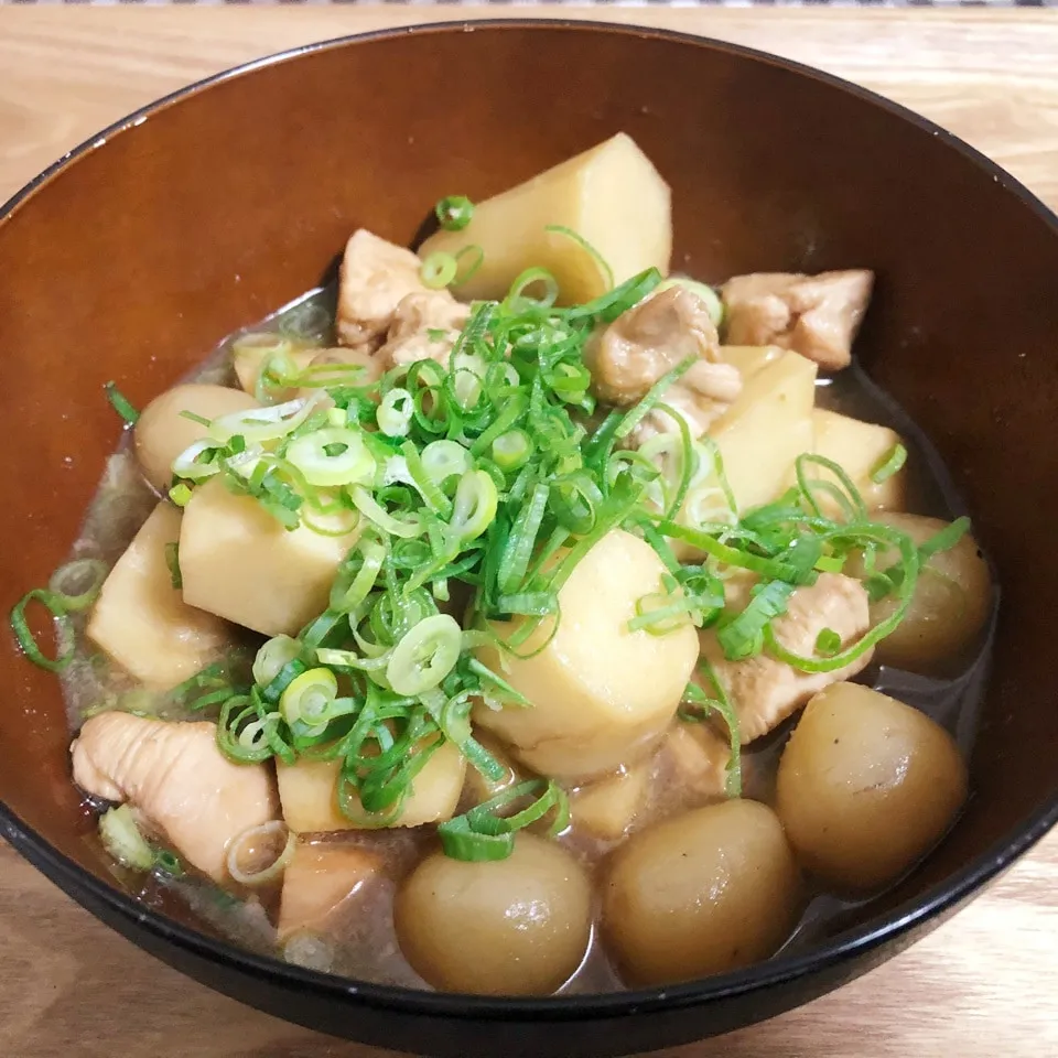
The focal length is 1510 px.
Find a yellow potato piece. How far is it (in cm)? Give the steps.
Pixel: (578, 205)
Edges: (421, 256), (670, 194)
Size in pixels = √((670 − 421)² + (256 − 194)²) = 257 px
True size ≈ 4.8 cm
Distance = focal length × true size / size in pixels = 1510 × 4.8 / 257 = 28.2 cm
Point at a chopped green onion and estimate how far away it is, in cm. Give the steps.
Pixel: (724, 712)
Edges: (699, 659), (741, 796)
Size in pixels = √((741 − 699)² + (796 − 659)²) = 143 px
True size ≈ 2.3 cm
Distance = focal length × true size / size in pixels = 1510 × 2.3 / 143 = 24.3 cm
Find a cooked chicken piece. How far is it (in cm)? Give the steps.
Pixel: (174, 783)
Edges: (79, 734), (258, 824)
Size in pixels = √((258 − 79)² + (824 − 734)²) = 200 px
True size ≈ 3.1 cm
Distance = focal length × true size / size in pixels = 1510 × 3.1 / 200 = 23.4 cm
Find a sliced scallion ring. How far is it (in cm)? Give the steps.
Pixel: (263, 421)
Edges: (209, 434), (314, 409)
Size in pixels = √((314 − 209)² + (434 − 409)²) = 108 px
True size ≈ 1.7 cm
Distance = focal length × true size / size in pixels = 1510 × 1.7 / 108 = 23.8 cm
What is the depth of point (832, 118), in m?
0.272
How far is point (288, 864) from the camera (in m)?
0.230
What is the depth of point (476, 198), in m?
0.299
